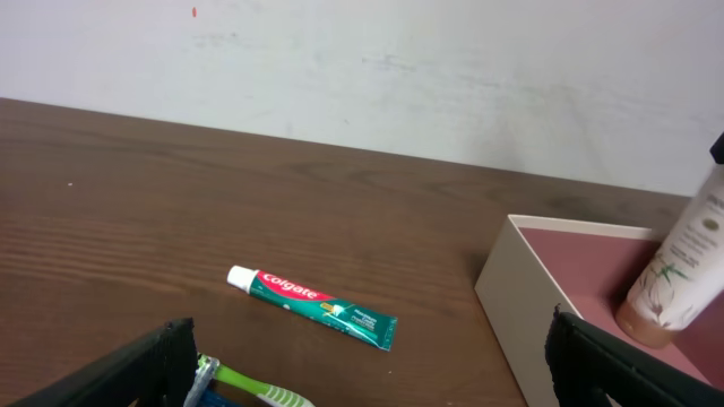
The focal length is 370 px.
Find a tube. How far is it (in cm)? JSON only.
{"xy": [368, 326], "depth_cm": 29.6}
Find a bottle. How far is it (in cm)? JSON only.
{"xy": [680, 283], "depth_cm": 29.8}
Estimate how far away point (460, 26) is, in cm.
51.7
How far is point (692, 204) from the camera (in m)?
0.295
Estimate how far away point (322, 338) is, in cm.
29.0
